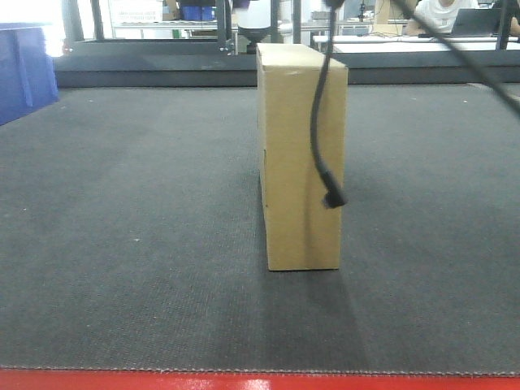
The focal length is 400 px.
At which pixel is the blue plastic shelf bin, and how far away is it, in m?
(28, 78), 0.797 m
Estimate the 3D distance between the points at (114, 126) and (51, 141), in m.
0.123
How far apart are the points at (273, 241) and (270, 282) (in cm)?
3.2
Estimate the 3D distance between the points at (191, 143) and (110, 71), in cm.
55.4
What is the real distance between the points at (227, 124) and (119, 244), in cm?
42.7
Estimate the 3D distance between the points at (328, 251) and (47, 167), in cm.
43.5
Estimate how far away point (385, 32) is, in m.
3.304
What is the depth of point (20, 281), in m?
0.312
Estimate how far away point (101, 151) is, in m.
0.623
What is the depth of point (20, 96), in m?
0.777
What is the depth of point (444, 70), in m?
1.006
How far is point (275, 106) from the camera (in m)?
0.259
